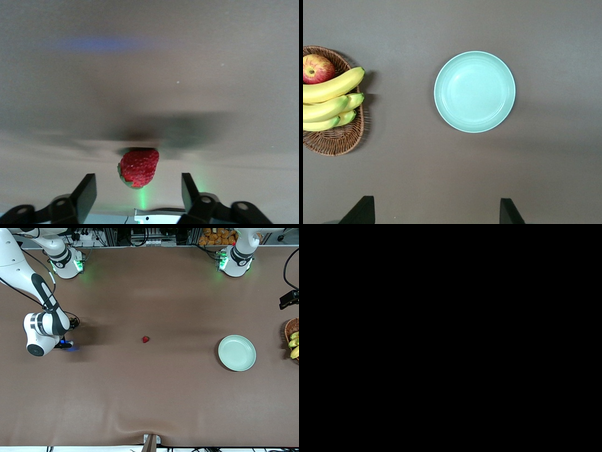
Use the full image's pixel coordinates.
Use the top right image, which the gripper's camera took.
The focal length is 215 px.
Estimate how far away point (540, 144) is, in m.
0.58
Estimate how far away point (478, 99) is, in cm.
55.1
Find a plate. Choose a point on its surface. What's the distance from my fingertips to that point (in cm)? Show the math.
Where the fingertips would meet: pixel (437, 210), depth ≈ 16.4 cm
Plate: pixel (474, 91), depth ≈ 54.7 cm
Ahead = object depth − fingertip depth = 54.7 − 16.4 = 38.3 cm
Right of the fingertips ≈ 7.1 cm
Down from the fingertips ≈ -15.8 cm
Straight-line distance = √(ahead² + right² + down²) = √(38.3² + 7.1² + (-15.8)²) = 42.0 cm
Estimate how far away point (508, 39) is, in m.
0.52
